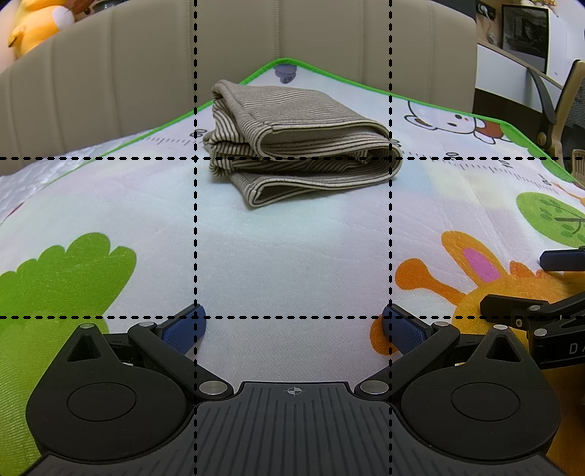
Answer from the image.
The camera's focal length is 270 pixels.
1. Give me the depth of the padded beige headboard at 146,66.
Roughly 17.3 inches.
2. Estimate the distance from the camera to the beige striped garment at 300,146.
Somewhere near 8.8 inches.
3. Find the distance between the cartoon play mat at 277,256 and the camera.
The cartoon play mat at 277,256 sits about 7.0 inches away.
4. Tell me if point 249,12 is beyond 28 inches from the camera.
No
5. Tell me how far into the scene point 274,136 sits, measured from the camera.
Estimated at 8.2 inches.
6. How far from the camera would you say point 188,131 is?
Close to 16.2 inches.
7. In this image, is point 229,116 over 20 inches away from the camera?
No
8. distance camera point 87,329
3.1 inches, roughly.
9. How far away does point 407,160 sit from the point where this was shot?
Around 12.0 inches.
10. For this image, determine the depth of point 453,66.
20.3 inches, roughly.
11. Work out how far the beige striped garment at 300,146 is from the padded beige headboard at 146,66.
They're about 19.3 inches apart.
